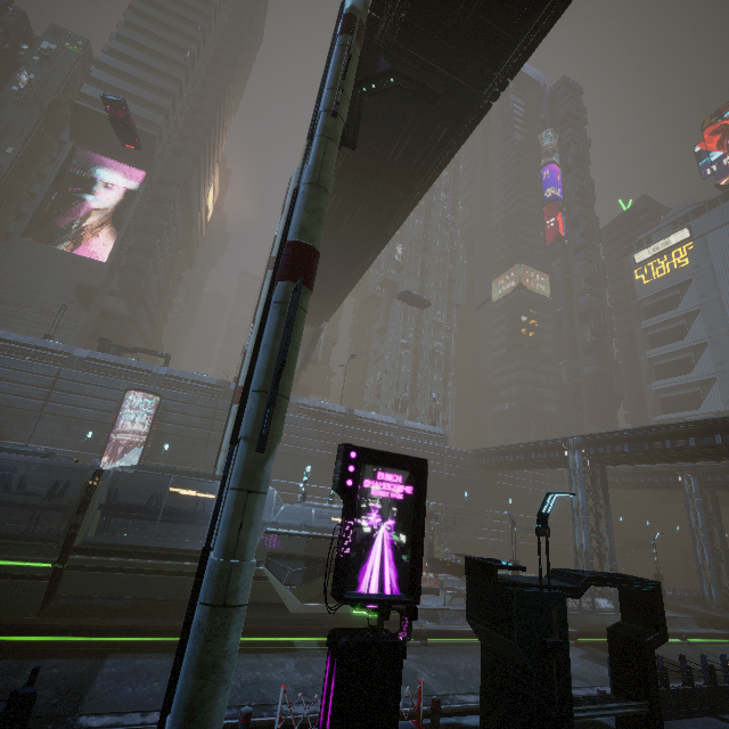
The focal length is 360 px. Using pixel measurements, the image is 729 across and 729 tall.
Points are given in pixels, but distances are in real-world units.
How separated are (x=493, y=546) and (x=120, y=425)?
37844 millimetres

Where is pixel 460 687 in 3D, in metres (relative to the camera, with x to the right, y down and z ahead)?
(3.61, 12.10, 13.66)

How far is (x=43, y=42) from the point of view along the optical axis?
4912 centimetres

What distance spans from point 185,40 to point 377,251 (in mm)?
55171

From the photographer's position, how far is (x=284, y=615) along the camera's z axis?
49.6ft

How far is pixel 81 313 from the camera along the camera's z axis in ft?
132

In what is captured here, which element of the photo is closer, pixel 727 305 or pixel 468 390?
pixel 727 305

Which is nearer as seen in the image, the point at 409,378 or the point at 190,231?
the point at 409,378

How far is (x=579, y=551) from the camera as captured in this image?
90.2ft

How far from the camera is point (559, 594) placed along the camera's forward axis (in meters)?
8.71

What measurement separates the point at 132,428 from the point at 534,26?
34344 mm

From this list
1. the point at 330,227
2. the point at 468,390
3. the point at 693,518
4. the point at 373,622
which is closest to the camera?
the point at 373,622

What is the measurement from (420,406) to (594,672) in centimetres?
4285

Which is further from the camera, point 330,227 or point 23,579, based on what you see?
point 330,227

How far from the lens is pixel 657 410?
2544 inches

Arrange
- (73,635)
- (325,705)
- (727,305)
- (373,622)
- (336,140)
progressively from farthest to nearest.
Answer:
1. (727,305)
2. (373,622)
3. (73,635)
4. (336,140)
5. (325,705)

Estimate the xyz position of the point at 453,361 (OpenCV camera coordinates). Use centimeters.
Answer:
(1578, -50, 6431)

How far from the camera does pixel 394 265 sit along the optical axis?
2574 inches

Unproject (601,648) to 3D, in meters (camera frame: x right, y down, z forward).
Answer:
(13.45, 16.09, 20.64)

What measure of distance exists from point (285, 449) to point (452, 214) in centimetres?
6247

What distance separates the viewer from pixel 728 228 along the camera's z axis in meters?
58.9

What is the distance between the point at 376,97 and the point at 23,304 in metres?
43.6

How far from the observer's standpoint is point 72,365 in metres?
29.5
